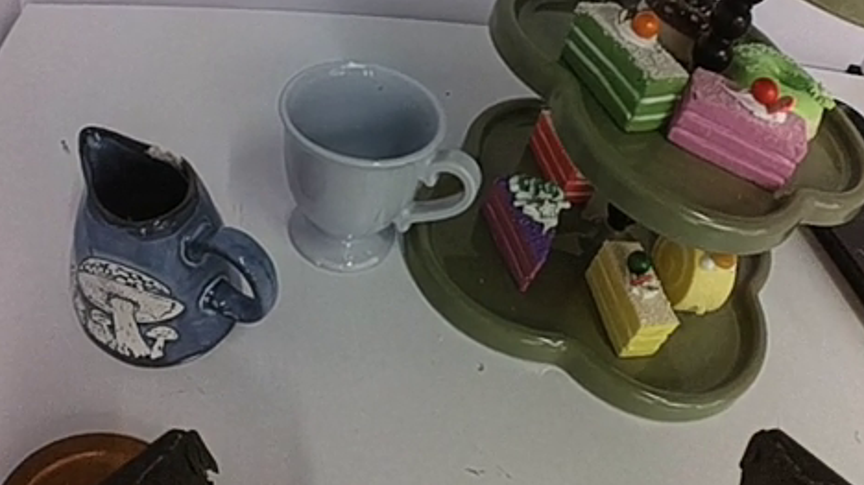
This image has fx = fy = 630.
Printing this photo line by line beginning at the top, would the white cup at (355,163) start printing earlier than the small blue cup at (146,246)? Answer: yes
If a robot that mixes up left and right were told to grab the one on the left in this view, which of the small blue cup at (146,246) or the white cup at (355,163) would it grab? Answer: the white cup
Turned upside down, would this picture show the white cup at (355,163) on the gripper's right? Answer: yes
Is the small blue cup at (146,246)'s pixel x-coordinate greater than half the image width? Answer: no
